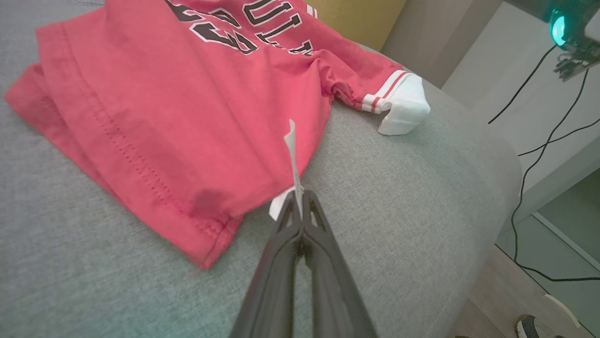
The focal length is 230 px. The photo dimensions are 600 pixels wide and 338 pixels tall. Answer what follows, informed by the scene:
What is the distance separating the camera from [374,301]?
121mm

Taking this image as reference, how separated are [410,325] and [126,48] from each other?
0.776 feet

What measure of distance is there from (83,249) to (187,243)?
0.125 ft

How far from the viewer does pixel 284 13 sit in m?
0.268

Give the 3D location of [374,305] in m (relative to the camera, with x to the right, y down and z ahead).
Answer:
(0.039, 0.067, 0.120)

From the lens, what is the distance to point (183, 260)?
97 millimetres

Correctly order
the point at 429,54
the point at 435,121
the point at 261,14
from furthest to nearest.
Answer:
the point at 429,54
the point at 435,121
the point at 261,14

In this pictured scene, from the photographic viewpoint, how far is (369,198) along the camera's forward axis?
16.4 centimetres

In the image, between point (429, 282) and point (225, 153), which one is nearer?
point (225, 153)

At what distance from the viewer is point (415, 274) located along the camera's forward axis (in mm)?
144

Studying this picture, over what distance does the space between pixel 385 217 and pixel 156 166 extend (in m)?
0.143

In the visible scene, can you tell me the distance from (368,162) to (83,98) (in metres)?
0.188

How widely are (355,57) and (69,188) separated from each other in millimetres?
299

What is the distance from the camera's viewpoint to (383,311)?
12.0 centimetres

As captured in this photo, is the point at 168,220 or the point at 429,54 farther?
the point at 429,54

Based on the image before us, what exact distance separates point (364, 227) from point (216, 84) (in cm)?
13.2

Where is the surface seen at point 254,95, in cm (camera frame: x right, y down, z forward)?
(-3.4, -6.2, 16.9)

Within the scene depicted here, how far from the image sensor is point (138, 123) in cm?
11.6

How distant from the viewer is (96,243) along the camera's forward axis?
0.088 meters

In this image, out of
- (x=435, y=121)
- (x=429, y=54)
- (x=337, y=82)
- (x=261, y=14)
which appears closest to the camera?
(x=337, y=82)

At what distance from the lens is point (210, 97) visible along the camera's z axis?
0.135m

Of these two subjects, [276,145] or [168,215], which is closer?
[168,215]

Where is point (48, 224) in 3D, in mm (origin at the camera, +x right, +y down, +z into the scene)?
(-100, 18, 85)
